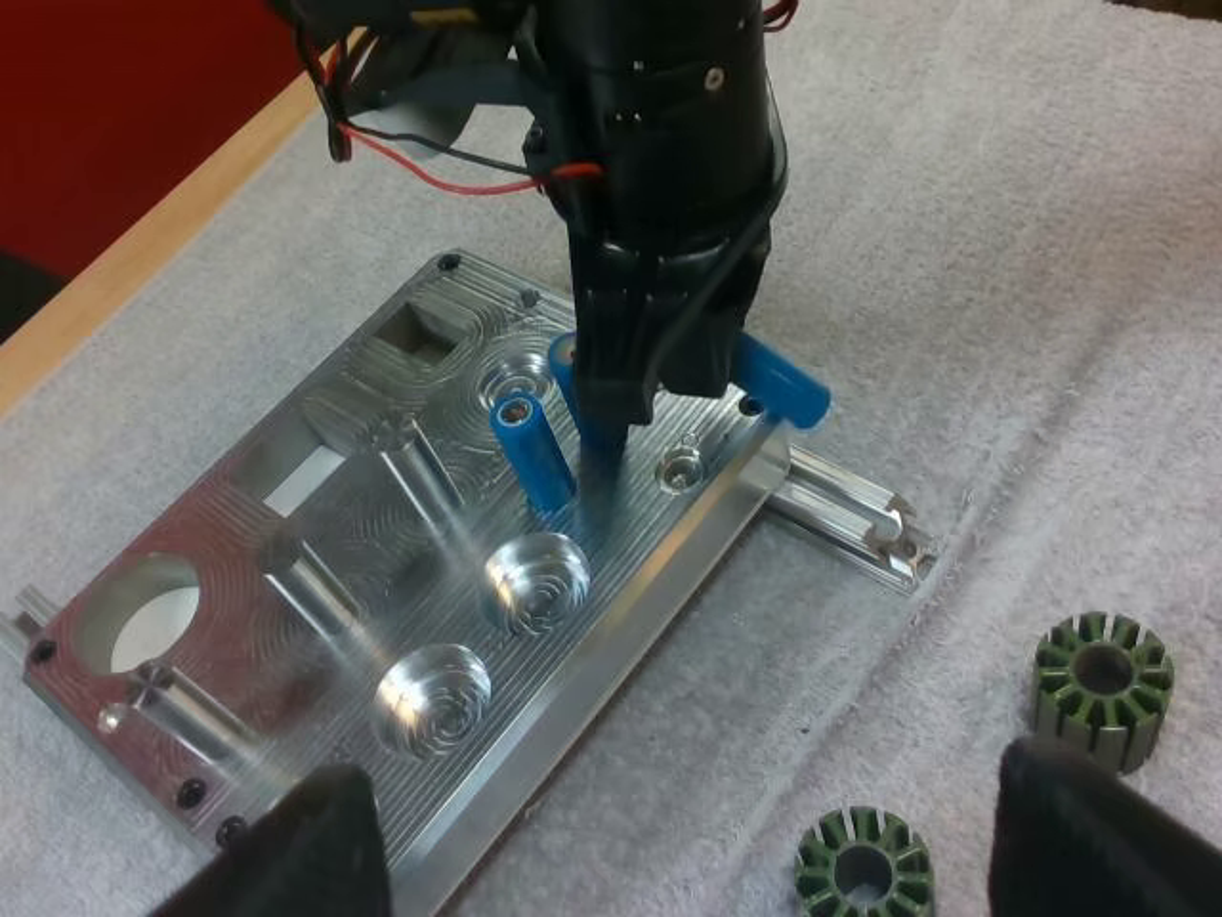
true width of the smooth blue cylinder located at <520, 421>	0.02 metres
